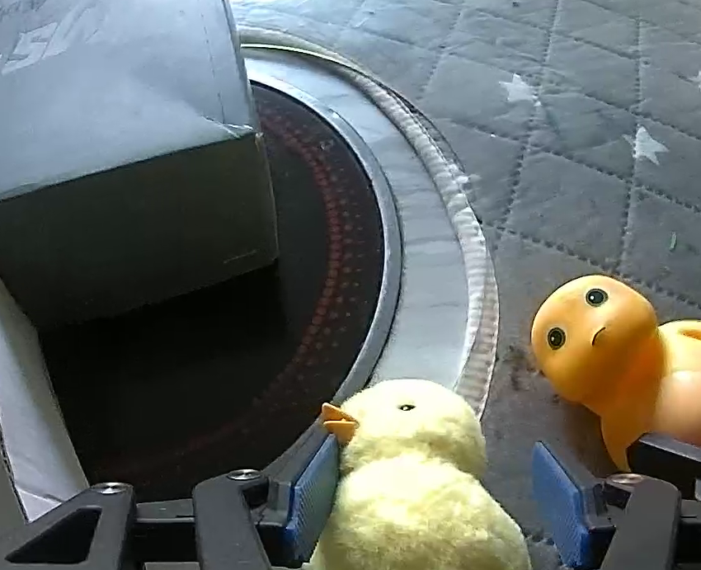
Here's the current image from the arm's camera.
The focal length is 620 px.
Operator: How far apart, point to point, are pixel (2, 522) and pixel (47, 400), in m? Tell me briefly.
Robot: Approximately 0.049m.
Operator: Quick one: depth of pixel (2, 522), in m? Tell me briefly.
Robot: Looks like 0.178m.
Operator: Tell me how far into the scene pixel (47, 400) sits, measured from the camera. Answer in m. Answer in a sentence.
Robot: Pixel (47, 400) sits about 0.183m away.
